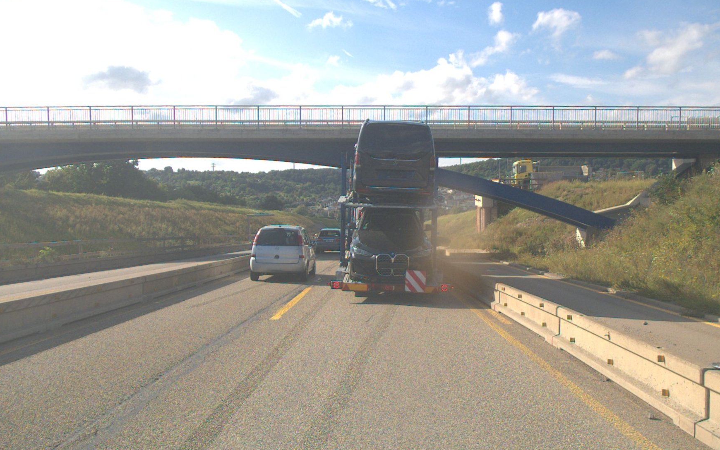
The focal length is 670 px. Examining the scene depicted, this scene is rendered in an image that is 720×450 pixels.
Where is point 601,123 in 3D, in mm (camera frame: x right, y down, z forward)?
(15160, -6081, 41471)

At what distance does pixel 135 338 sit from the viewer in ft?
30.1

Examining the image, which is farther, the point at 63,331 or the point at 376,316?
the point at 376,316

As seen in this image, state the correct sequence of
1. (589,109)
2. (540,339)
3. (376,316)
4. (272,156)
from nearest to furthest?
(540,339) → (376,316) → (589,109) → (272,156)

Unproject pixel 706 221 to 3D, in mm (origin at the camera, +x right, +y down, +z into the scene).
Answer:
(10940, -114, 20750)

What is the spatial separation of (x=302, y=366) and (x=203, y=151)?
1437 inches

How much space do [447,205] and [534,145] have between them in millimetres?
28710

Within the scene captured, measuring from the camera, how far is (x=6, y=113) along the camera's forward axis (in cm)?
4003

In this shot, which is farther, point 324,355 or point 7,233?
point 7,233

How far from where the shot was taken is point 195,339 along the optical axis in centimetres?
901

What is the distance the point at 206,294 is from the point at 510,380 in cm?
1005

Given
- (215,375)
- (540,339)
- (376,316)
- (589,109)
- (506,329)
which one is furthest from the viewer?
(589,109)

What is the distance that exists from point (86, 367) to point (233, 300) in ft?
22.8

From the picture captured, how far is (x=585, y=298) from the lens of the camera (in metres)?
15.6

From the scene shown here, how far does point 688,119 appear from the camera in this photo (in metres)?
41.7

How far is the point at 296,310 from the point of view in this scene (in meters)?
12.6

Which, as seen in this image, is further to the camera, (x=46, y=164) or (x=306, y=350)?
(x=46, y=164)

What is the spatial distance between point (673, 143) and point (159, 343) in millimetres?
39723

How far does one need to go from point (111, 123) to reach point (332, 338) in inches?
1465

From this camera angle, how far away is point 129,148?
42438 mm

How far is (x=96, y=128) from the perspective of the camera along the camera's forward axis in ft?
140

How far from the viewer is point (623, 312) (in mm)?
12874

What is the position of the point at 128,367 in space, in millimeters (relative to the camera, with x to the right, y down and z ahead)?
(-2489, 1462, 7251)
